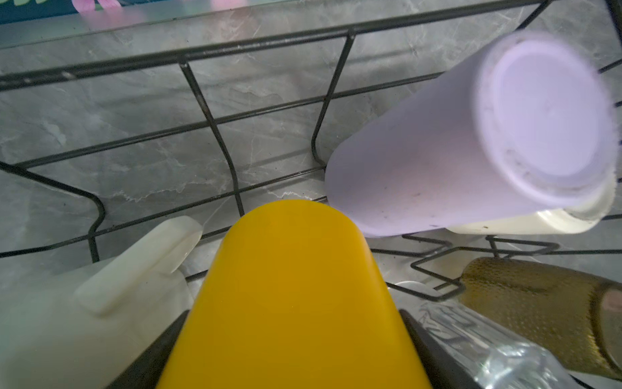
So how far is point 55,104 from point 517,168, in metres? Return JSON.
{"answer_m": 0.31}
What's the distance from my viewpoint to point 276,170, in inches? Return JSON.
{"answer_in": 8}
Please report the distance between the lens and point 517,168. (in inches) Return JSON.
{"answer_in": 3}
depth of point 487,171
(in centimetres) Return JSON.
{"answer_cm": 8}
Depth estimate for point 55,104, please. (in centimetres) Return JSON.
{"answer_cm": 18}
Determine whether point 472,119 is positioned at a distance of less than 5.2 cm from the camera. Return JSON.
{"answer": false}
